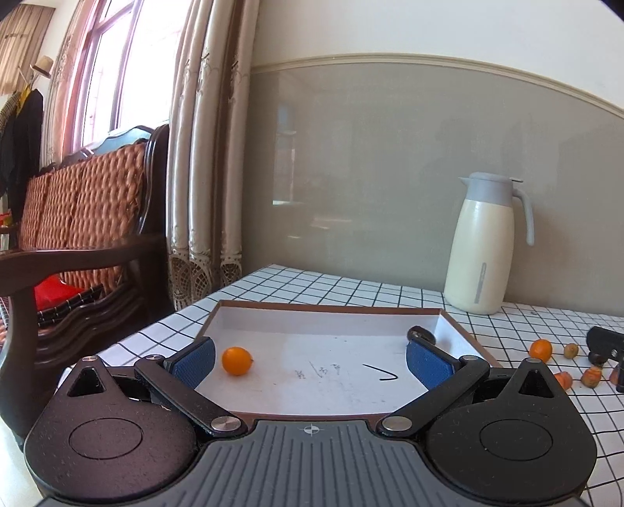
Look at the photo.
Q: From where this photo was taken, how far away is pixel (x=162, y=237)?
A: Pixel (x=162, y=237) sits about 0.735 metres away.
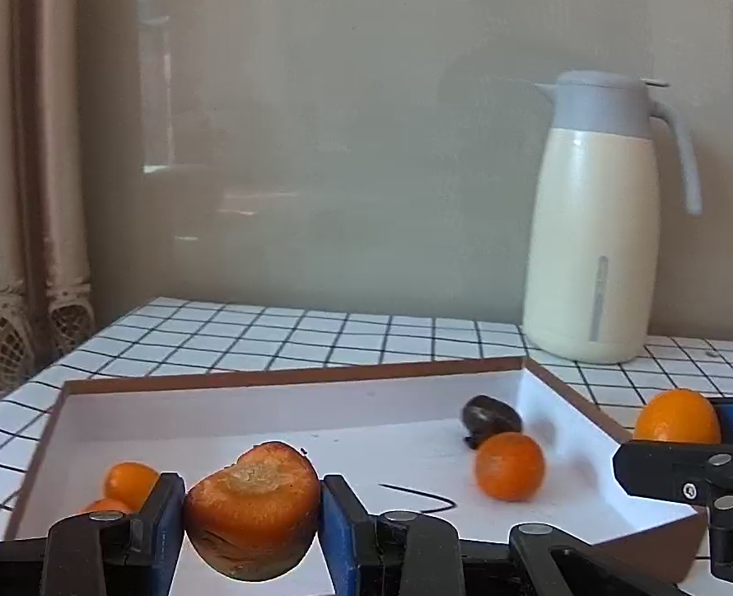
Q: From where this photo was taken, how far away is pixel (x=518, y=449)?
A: Pixel (x=518, y=449) sits about 0.346 metres away.
